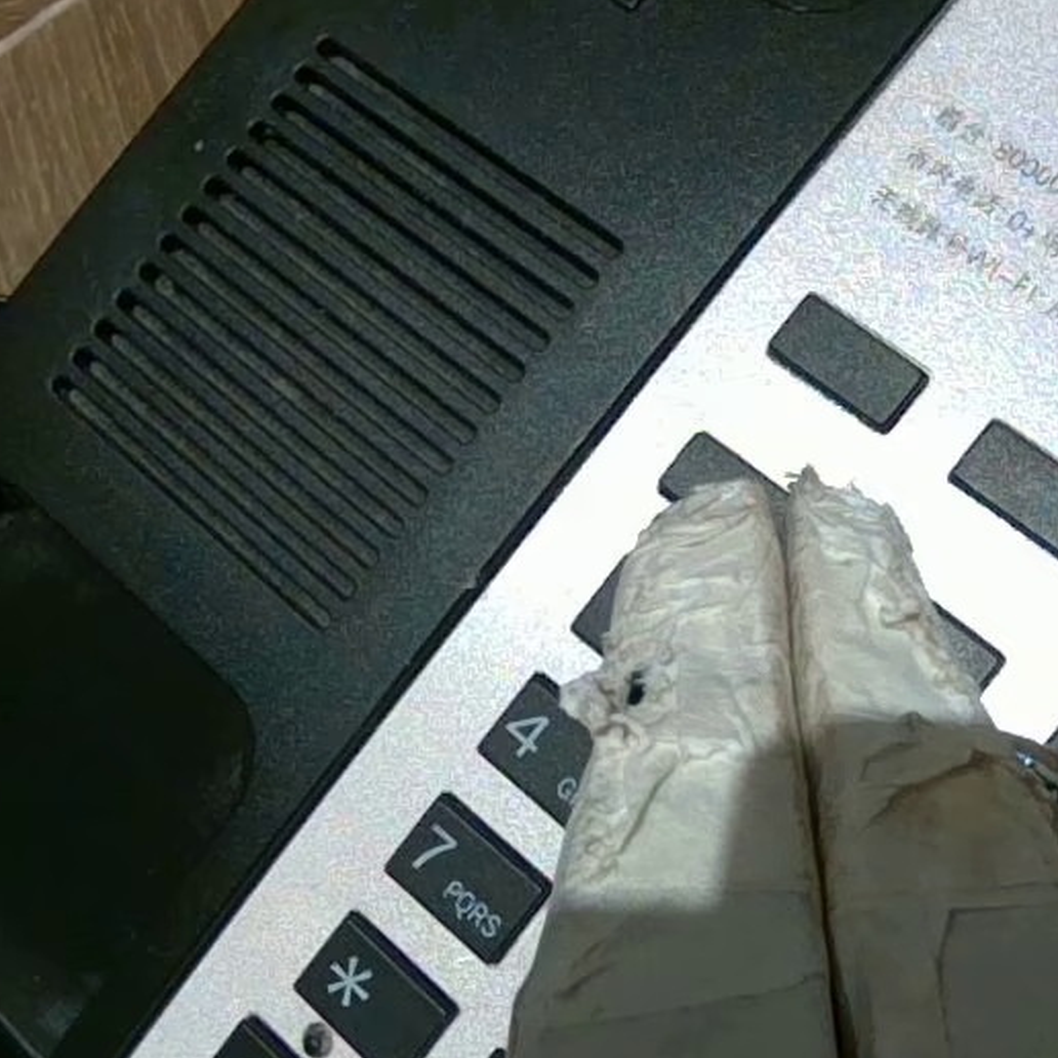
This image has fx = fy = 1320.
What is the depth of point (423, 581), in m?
0.139
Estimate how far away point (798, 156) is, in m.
0.137
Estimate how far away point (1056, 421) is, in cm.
12.7
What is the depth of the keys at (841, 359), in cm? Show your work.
Real size ~ 1.5 cm
Endpoints: (786, 321), (909, 406)
Size in the image = sqrt((909 - 786)**2 + (406 - 321)**2) = 150 px
Depth = focal length * real size / size in the image = 1320 * 1.5 / 150 = 13.2 cm
